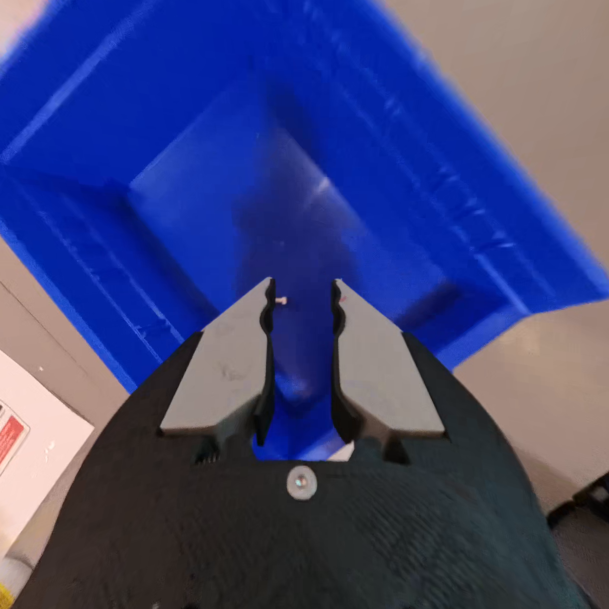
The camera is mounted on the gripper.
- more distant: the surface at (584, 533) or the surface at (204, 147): The surface at (584, 533).
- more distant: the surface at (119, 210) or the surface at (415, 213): The surface at (119, 210).
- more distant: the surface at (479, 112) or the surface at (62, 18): The surface at (479, 112).
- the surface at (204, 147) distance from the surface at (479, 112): 231 mm.
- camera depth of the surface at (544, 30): 197 mm.
